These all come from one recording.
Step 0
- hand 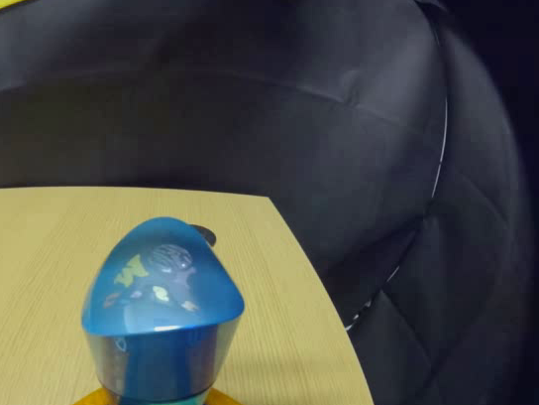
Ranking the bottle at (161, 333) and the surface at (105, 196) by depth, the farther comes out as the surface at (105, 196).
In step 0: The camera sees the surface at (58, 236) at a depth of 276 mm.
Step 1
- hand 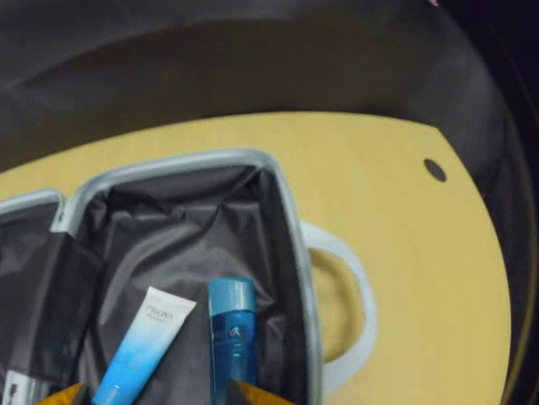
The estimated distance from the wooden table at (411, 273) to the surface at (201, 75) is 396 mm.
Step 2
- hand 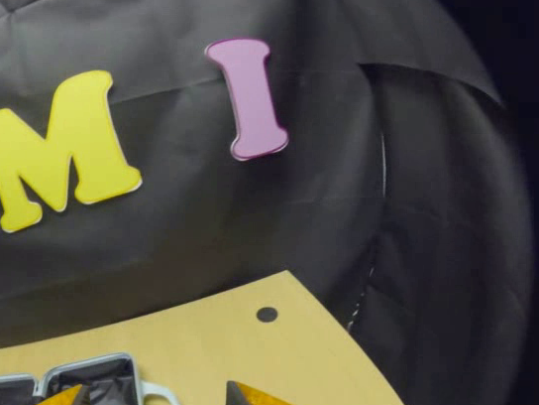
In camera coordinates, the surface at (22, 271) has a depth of 552 mm.
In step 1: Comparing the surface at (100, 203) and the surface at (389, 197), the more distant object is the surface at (389, 197).
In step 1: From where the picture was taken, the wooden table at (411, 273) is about 305 mm away.
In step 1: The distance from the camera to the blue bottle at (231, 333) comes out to 212 mm.
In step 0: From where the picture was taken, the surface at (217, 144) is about 428 mm away.
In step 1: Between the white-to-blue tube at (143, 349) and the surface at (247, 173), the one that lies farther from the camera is the surface at (247, 173).
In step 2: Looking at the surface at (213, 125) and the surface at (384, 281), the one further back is the surface at (384, 281).
